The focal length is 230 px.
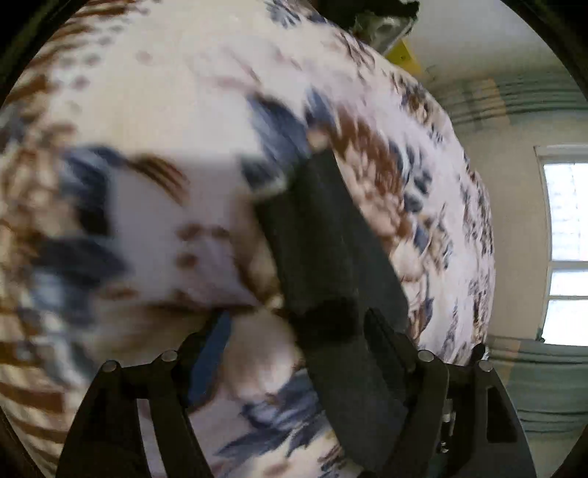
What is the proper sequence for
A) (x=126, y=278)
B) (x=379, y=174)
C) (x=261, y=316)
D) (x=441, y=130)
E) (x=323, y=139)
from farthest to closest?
(x=441, y=130) > (x=379, y=174) > (x=323, y=139) > (x=261, y=316) > (x=126, y=278)

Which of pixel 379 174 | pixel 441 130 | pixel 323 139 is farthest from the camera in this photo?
pixel 441 130

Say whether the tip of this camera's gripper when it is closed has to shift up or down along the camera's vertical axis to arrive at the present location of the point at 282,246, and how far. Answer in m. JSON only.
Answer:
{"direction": "up", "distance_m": 0.036}

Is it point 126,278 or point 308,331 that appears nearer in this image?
point 126,278

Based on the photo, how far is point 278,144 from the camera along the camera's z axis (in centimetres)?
11.8

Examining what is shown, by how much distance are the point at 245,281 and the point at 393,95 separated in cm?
32.0

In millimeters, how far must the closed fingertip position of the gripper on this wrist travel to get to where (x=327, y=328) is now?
24

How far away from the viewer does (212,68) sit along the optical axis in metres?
0.09

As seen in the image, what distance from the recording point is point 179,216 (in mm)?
87

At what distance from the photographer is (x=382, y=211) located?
180mm

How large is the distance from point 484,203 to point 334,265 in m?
1.07

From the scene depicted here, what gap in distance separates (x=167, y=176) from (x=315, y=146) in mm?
93

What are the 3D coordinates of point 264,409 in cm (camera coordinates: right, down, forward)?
(-1.9, 9.9, 11.3)

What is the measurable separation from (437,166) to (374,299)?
288 millimetres

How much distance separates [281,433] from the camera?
0.396 ft

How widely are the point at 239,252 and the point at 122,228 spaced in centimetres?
5.7

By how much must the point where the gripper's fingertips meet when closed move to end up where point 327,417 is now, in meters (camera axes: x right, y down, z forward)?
(0.025, 0.098, 0.009)

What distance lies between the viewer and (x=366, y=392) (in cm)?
13.8

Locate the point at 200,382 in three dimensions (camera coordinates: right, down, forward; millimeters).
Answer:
(-34, 48, 66)

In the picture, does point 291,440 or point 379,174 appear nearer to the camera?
point 291,440

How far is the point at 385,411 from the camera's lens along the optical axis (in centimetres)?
14.0

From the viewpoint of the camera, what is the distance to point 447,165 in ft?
1.16

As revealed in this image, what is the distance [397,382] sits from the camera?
69 millimetres

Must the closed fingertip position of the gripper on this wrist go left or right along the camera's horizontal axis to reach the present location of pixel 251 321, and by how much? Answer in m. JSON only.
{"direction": "left", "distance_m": 0.023}

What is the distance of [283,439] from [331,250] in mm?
142

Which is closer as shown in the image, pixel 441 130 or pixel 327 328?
pixel 327 328

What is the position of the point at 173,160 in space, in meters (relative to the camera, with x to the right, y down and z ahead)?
(-0.054, -0.039, 0.084)
